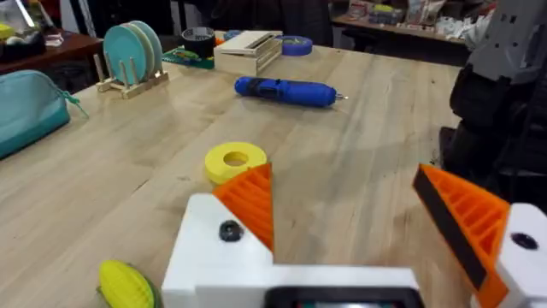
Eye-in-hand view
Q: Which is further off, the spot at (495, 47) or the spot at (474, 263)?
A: the spot at (495, 47)
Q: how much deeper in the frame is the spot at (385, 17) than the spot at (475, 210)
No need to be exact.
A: about 72 in
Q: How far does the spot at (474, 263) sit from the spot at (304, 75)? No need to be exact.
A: about 26 in
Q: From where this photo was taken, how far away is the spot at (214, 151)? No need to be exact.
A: about 18 in
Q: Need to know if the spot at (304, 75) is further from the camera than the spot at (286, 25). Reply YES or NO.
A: NO
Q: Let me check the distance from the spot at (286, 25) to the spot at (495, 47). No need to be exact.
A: about 58 in
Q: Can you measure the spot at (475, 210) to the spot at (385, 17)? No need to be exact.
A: about 85 in
